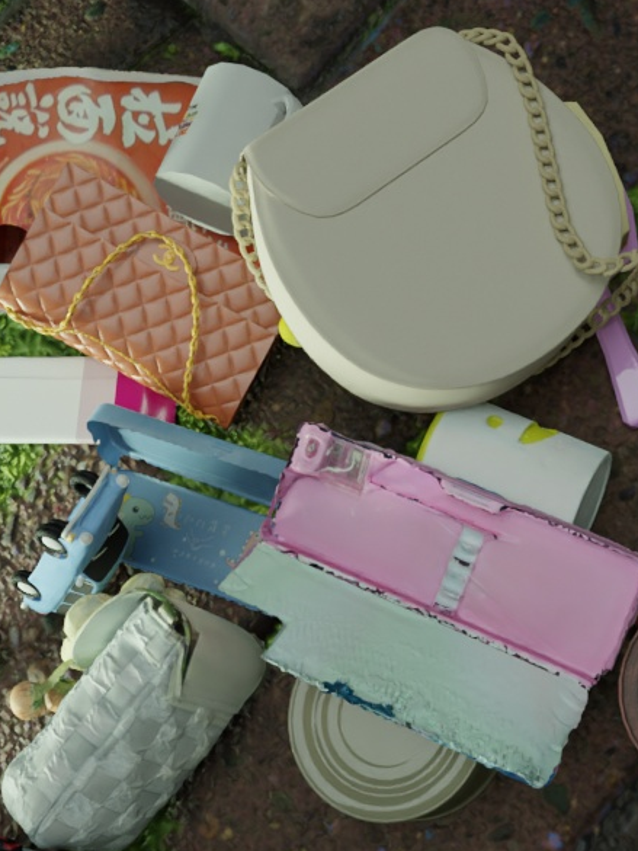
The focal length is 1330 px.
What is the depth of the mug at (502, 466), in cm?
84.6
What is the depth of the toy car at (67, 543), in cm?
85.9
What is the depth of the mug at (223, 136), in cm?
90.2
